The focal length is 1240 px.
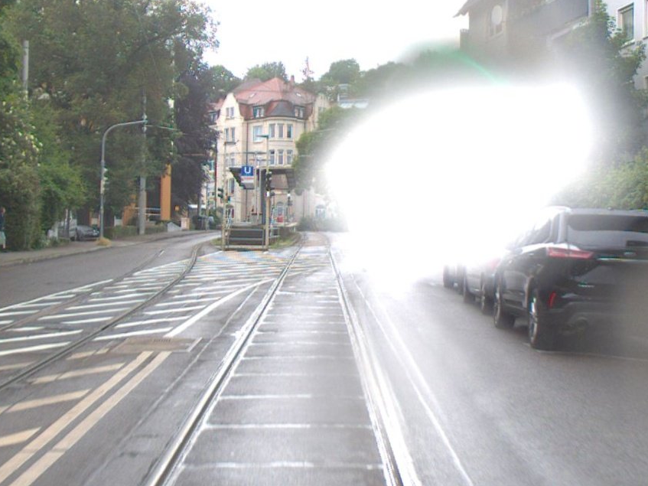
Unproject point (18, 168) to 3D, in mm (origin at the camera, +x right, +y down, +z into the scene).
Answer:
(-12525, -2909, 50813)

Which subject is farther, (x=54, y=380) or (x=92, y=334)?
(x=92, y=334)

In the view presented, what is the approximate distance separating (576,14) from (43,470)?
143 feet

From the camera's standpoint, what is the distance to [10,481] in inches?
291

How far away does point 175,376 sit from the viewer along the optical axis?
1204 cm

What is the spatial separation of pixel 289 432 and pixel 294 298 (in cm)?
1419

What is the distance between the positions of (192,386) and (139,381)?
57 cm

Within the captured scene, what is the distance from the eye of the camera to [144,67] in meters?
77.6

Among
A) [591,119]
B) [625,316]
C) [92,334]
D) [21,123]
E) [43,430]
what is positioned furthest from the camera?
[21,123]

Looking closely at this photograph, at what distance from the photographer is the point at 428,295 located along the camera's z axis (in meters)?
24.7

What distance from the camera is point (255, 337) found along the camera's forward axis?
53.0 ft

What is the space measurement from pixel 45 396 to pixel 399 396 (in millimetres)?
3092

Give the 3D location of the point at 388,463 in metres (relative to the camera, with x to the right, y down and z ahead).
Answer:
(0.40, 1.32, 7.81)

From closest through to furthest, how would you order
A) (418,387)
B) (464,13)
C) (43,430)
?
1. (43,430)
2. (418,387)
3. (464,13)

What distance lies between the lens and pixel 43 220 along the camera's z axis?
5450 cm

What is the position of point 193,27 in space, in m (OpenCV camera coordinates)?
(-7.80, -12.19, 73.34)

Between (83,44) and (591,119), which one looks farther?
(83,44)

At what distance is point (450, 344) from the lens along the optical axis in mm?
15301

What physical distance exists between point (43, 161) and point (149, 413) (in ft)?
161

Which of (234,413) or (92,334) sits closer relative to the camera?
(234,413)

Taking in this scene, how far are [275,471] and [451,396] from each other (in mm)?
3550

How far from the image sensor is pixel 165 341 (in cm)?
1527

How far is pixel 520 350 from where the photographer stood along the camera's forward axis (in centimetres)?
1483
